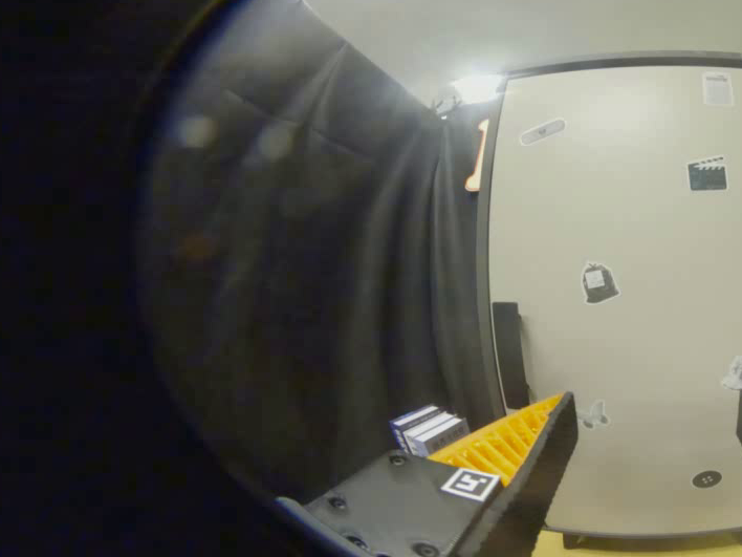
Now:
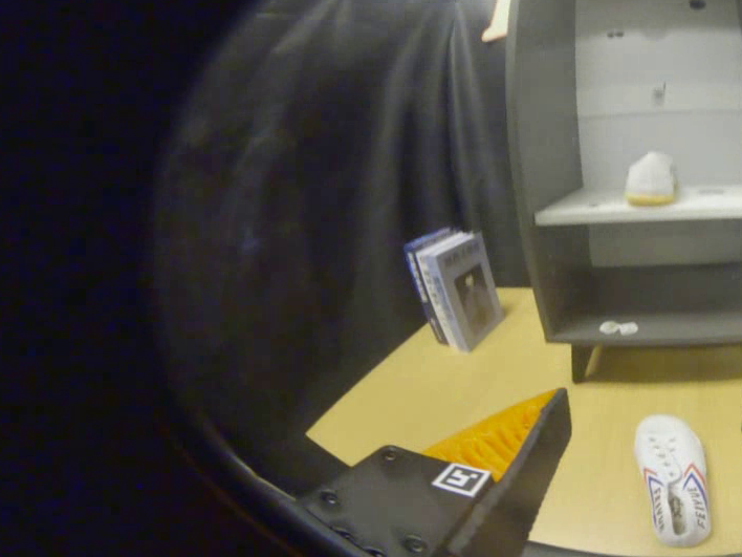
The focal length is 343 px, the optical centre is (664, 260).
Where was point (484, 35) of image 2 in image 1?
[467, 182]
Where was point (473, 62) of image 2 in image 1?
[456, 213]
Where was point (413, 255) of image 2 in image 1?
[400, 432]
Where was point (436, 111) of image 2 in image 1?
[419, 266]
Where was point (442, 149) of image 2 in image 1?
[426, 306]
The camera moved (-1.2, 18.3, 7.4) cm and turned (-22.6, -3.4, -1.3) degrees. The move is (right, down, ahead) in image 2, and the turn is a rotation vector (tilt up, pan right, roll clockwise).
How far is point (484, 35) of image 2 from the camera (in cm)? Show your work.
Match in image 1: (467, 182)
Lens distortion: too large to triangulate
Estimated depth: about 77.9 cm
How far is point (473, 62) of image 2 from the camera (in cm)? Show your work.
Match in image 1: (456, 213)
Lens distortion: too large to triangulate
Estimated depth: about 79.0 cm
